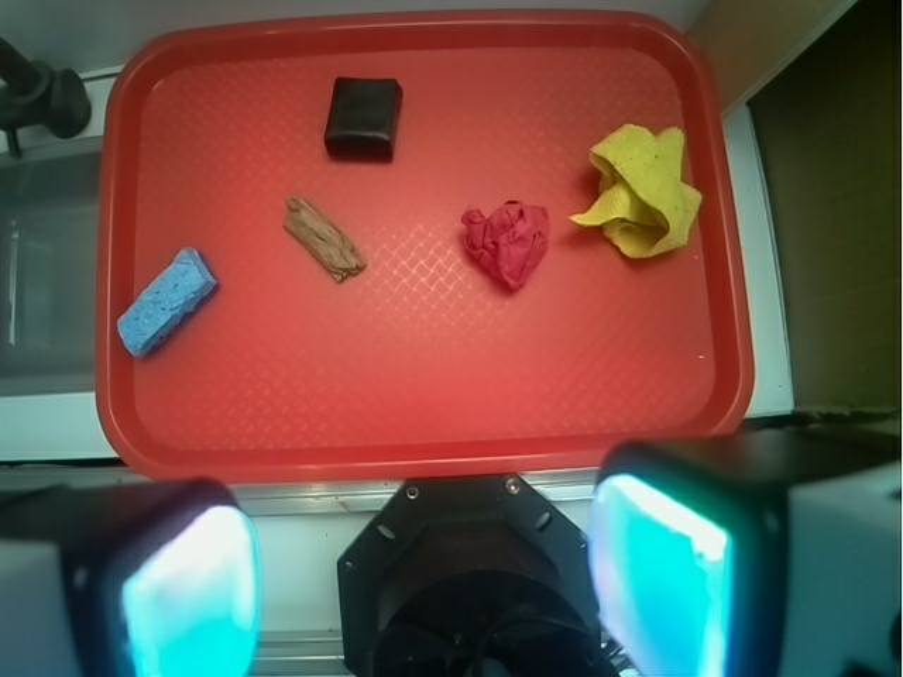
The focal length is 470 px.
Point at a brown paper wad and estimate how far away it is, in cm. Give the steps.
Location: (325, 236)
Endpoints: (287, 202), (356, 274)
Size in pixels = √((356 − 287)² + (274 − 202)²) = 100 px
True size ≈ 6.5 cm
Distance = focal length × true size ÷ size in pixels = 470 × 6.5 ÷ 100 = 30.6 cm
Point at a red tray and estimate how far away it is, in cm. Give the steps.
Location: (422, 437)
Endpoints: (98, 262), (735, 228)
Size in pixels = √((735 − 98)² + (262 − 228)²) = 638 px
True size ≈ 40.8 cm
Distance = focal length × true size ÷ size in pixels = 470 × 40.8 ÷ 638 = 30.1 cm
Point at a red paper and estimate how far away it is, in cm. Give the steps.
Location: (505, 241)
Endpoints: (503, 205), (512, 291)
Size in pixels = √((512 − 503)² + (291 − 205)²) = 86 px
True size ≈ 5.1 cm
Distance = focal length × true size ÷ size in pixels = 470 × 5.1 ÷ 86 = 27.9 cm
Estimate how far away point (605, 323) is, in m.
0.300
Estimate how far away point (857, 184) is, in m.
0.237
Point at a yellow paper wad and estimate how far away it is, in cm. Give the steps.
Location: (644, 191)
Endpoints: (623, 253), (658, 134)
Size in pixels = √((658 − 623)² + (253 − 134)²) = 124 px
True size ≈ 7.4 cm
Distance = focal length × true size ÷ size in pixels = 470 × 7.4 ÷ 124 = 28.0 cm
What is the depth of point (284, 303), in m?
0.296
